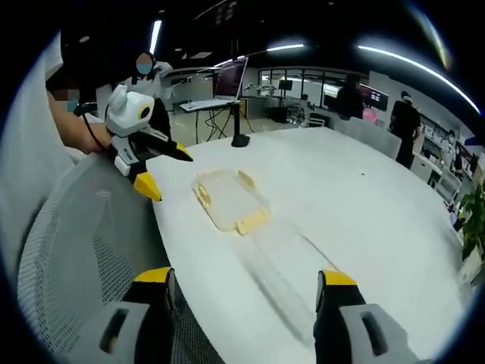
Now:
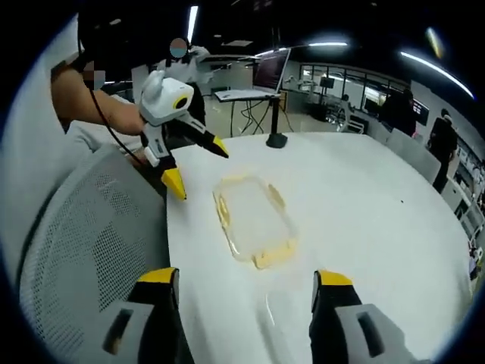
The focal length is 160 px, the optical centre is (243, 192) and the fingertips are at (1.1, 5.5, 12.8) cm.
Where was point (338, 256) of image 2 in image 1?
[310, 217]
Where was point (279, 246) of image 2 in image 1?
[256, 215]
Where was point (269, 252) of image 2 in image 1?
[248, 220]
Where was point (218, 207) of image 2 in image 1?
[198, 194]
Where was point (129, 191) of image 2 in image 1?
[113, 197]
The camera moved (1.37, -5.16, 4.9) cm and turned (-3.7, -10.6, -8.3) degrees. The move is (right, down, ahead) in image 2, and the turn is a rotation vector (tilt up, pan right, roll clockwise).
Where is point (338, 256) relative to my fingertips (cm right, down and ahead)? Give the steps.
In image 1: (310, 217)
Lens distortion: too large to triangulate
Depth ≈ 20.3 cm
Right of the camera ≈ 14.8 cm
Down from the camera ≈ 10.1 cm
From the fingertips = (right, down, depth) - fingertips = (14.8, 10.1, 20.3) - (1.1, 5.5, 12.8) = (13.7, 4.6, 7.5) cm
Would the fingertips close on that exact spot? no
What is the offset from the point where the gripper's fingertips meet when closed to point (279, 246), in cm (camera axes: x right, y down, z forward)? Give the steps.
In image 1: (256, 215)
Lens distortion: too large to triangulate
Depth ≈ 22.2 cm
Right of the camera ≈ 5.3 cm
Down from the camera ≈ 8.0 cm
From the fingertips = (right, down, depth) - fingertips = (5.3, 8.0, 22.2) - (1.1, 5.5, 12.8) = (4.2, 2.5, 9.4) cm
Would the fingertips close on that exact spot? no
